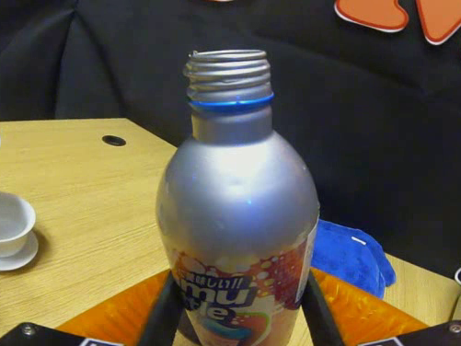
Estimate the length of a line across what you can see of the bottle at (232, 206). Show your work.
Physical size ~ 5.3 cm
Edge pixels: (159, 225), (313, 185)
Size in the image = sqrt((313 - 159)**2 + (225 - 185)**2) = 159 px
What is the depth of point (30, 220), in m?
0.21
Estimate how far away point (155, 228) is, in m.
0.33
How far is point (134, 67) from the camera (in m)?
0.63
